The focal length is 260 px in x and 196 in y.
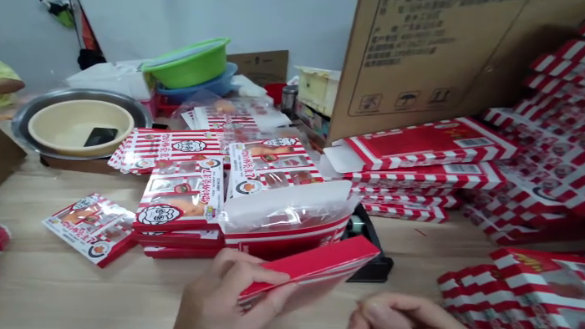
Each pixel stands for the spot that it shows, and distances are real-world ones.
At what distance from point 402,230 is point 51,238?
0.65 metres

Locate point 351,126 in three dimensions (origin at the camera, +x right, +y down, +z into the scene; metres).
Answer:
(0.099, -0.090, 0.554)

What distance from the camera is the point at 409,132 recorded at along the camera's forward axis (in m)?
0.55

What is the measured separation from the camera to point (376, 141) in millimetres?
534

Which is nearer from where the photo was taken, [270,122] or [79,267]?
[79,267]

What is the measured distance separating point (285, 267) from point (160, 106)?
0.91m

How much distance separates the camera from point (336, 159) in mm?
525

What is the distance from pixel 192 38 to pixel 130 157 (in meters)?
1.45

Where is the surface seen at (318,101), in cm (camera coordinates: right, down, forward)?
(4.6, -17.7, 62.7)

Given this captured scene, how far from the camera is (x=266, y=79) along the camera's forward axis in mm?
2098

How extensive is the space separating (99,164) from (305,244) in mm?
645

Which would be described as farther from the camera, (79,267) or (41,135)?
(41,135)

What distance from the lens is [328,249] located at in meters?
0.23

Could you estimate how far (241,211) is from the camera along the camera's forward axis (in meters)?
0.24

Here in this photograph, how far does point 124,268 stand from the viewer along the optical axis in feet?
1.19

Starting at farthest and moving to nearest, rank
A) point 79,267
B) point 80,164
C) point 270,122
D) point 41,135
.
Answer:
point 270,122 > point 80,164 > point 41,135 > point 79,267

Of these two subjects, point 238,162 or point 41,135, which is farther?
point 41,135

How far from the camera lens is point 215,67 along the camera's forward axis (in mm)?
835

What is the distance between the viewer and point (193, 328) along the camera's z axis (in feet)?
0.50

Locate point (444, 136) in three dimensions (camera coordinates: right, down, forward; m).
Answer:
(0.233, -0.056, 0.525)

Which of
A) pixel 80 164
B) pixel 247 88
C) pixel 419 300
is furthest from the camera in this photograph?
pixel 247 88

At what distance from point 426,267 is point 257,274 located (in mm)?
359

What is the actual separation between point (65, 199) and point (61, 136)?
0.25 metres
